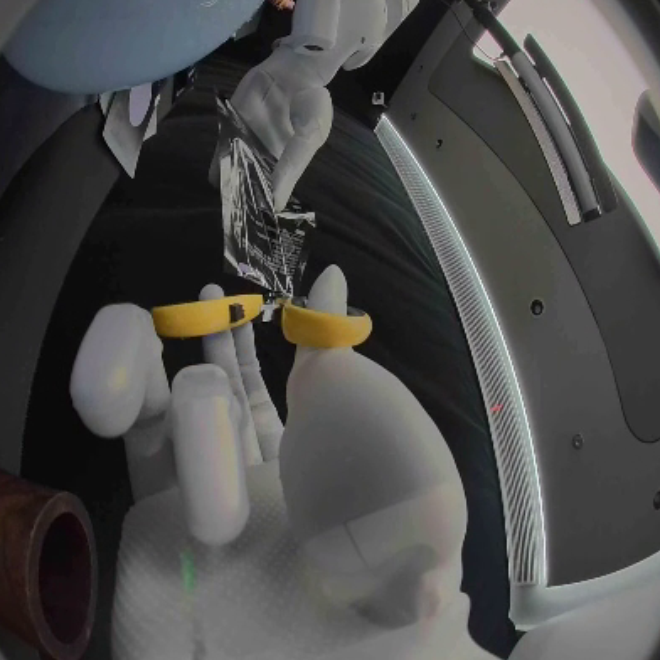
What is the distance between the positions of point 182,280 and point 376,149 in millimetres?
2056

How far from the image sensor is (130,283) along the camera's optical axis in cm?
45.3

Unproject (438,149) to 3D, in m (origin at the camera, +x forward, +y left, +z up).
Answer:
(1.587, -0.921, 1.215)

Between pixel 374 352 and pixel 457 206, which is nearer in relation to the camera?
pixel 374 352

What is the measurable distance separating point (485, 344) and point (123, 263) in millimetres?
1734

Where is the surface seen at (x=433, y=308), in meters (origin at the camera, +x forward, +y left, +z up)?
(1.265, -0.607, 0.105)

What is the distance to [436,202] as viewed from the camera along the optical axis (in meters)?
1.587

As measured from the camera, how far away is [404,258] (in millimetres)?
1290

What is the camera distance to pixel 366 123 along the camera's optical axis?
2.175 m

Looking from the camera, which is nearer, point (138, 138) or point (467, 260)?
point (138, 138)

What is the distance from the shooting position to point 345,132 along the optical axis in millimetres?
1683

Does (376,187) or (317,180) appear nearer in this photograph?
(317,180)

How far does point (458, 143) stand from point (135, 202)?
2036 millimetres

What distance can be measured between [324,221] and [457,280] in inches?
39.88

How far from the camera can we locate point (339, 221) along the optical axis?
3.448 feet

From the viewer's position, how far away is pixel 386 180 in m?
1.657

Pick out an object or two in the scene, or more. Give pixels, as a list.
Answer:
- brown cylinder-shaped holder [17, 546]
- packet [261, 221]
- balloon [145, 7]

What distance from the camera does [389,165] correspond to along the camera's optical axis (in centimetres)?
188.6
